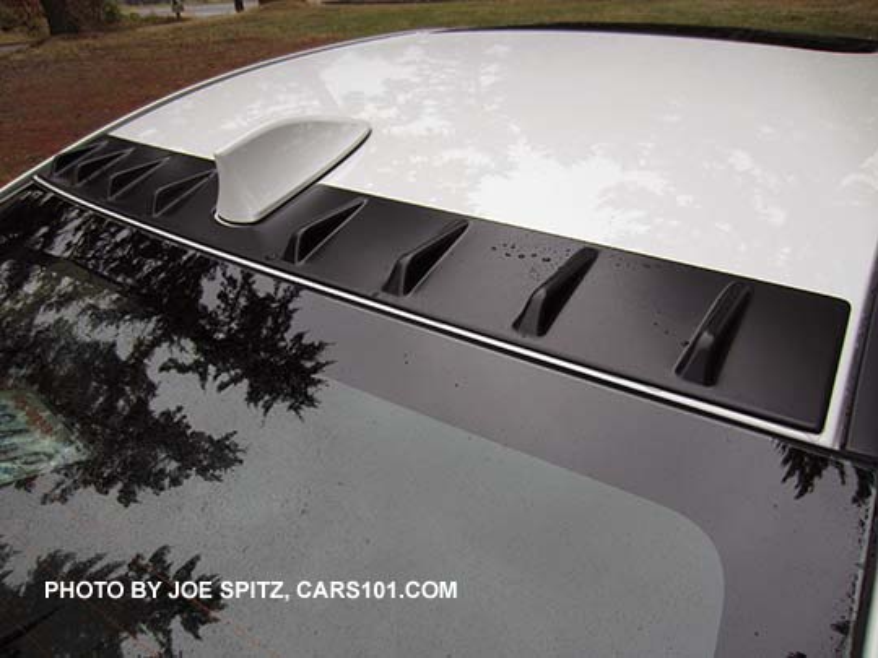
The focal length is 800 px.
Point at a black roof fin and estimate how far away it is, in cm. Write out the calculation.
Position in the image: (714, 335)
Edges: (690, 380), (743, 283)
Apparent size = √((743 − 690)² + (380 − 283)²) = 111 px
Real size ≈ 7.0 cm
Depth = focal length × real size ÷ apparent size = 800 × 7.0 ÷ 111 = 50.5 cm
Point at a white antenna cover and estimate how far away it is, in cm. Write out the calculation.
Position in the image: (280, 163)
Edges: (217, 202), (360, 121)
Apparent size = √((360 − 217)² + (202 − 121)²) = 164 px
Real size ≈ 14.9 cm
Depth = focal length × real size ÷ apparent size = 800 × 14.9 ÷ 164 = 72.7 cm
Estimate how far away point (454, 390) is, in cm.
55.8
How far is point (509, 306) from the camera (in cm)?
56.0
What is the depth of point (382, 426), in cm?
56.3
